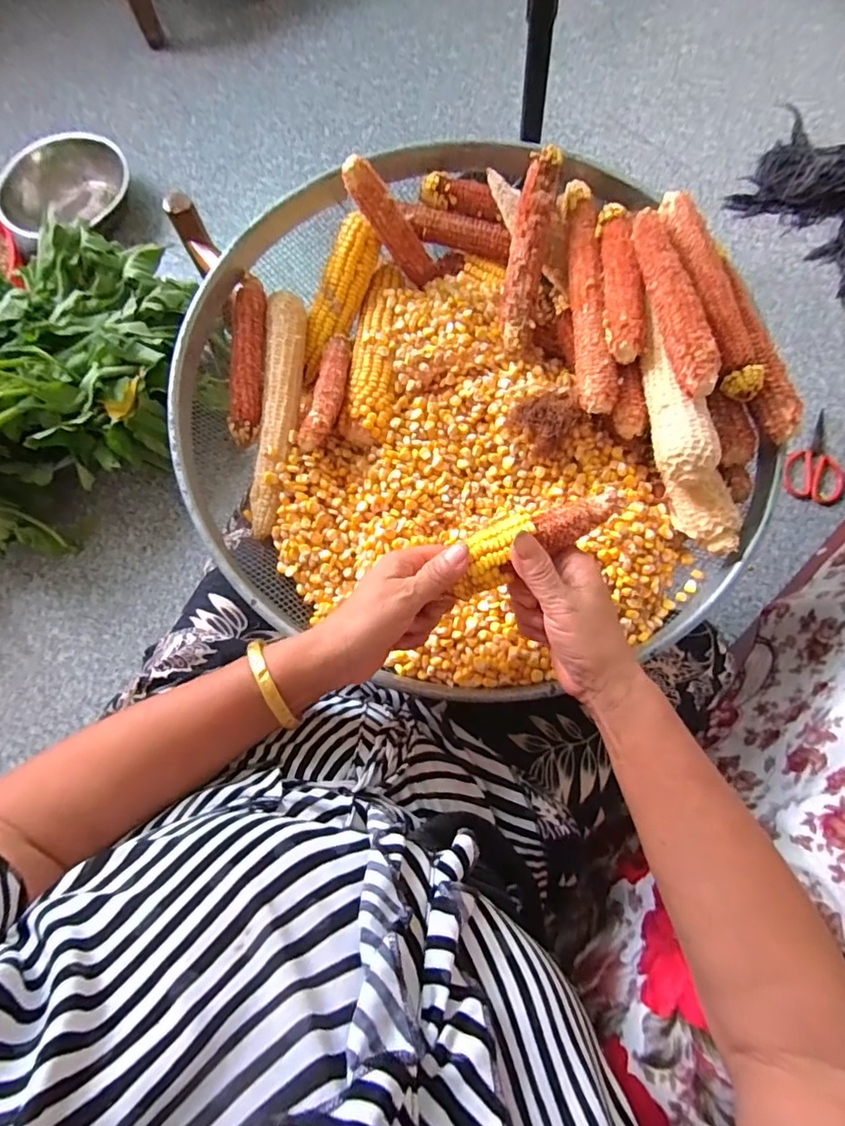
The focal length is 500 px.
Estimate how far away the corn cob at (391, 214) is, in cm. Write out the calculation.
Endpoints: (347, 159), (427, 282)
Actual size ~ 13.5 cm
Size in pixels = sqrt((427 - 347)**2 + (282 - 159)**2) = 147 px
Distance from the camera = focal length * actual size / size in pixels = 500 * 13.5 / 147 = 45.9 cm
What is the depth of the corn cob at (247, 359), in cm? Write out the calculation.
Endpoints: (250, 275), (245, 446)
Actual size ~ 15.7 cm
Size in pixels = sqrt((250 - 245)**2 + (446 - 275)**2) = 171 px
Distance from the camera = focal length * actual size / size in pixels = 500 * 15.7 / 171 = 45.9 cm
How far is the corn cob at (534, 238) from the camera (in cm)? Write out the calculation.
Endpoints: (545, 148), (510, 353)
Actual size ~ 19.0 cm
Size in pixels = sqrt((545 - 510)**2 + (353 - 148)**2) = 208 px
Distance from the camera = focal length * actual size / size in pixels = 500 * 19.0 / 208 = 45.7 cm
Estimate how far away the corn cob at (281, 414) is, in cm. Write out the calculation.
Endpoints: (289, 291), (266, 538)
Actual size ~ 22.7 cm
Size in pixels = sqrt((289 - 266)**2 + (538 - 291)**2) = 248 px
Distance from the camera = focal length * actual size / size in pixels = 500 * 22.7 / 248 = 45.8 cm
